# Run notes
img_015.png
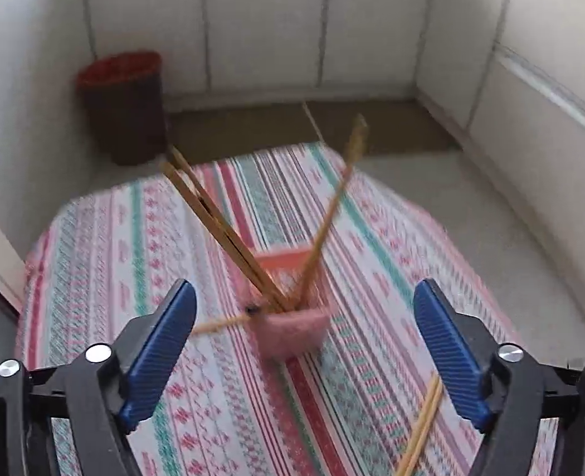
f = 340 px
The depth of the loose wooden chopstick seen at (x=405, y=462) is 0.268 m.
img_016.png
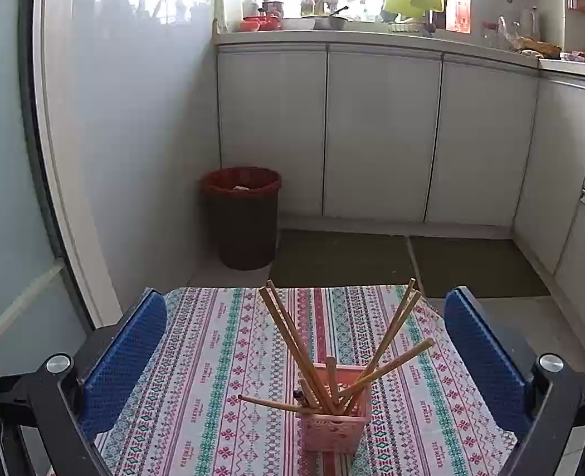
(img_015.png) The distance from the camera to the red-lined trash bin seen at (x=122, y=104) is 0.796 m.
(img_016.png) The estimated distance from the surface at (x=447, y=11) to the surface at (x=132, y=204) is 1.617 m.
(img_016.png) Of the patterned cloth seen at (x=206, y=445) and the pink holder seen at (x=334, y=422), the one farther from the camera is the patterned cloth.
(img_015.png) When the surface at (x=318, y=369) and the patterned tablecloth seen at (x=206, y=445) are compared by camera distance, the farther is the surface at (x=318, y=369).
